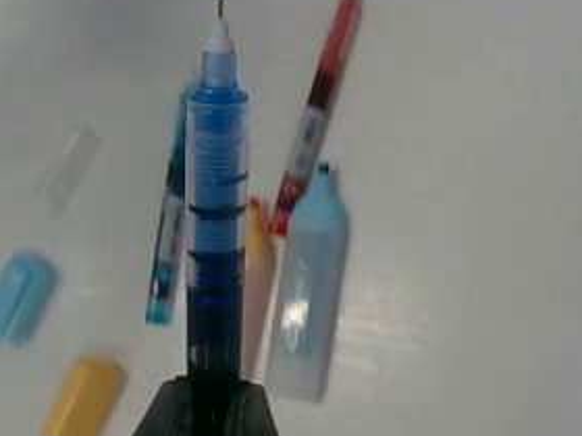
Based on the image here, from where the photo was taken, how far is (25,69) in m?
0.43

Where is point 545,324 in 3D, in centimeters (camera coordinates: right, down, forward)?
(10.0, 4.3, 32.5)

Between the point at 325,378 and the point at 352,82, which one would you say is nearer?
the point at 325,378

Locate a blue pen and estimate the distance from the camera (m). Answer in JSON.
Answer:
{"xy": [219, 200], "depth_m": 0.126}

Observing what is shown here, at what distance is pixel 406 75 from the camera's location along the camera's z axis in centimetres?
36.4

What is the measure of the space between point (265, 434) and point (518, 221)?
24.6cm

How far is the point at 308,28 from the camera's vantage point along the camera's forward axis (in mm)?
383

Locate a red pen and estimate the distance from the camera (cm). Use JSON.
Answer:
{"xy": [319, 117], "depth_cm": 36.6}

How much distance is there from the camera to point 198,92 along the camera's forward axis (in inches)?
4.80

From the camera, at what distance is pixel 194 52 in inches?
15.71

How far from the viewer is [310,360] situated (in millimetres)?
343

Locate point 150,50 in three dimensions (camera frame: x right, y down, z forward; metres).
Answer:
(-0.069, -0.081, 0.406)

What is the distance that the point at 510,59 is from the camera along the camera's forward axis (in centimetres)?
35.1

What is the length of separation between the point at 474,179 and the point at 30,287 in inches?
8.38

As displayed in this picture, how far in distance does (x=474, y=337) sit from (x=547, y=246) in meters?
0.05

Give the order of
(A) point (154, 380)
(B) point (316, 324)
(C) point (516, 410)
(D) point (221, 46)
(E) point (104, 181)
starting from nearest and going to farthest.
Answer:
(D) point (221, 46), (C) point (516, 410), (B) point (316, 324), (A) point (154, 380), (E) point (104, 181)

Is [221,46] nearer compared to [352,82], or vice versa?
[221,46]

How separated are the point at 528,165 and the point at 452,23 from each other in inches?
2.80

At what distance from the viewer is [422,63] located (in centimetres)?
36.3
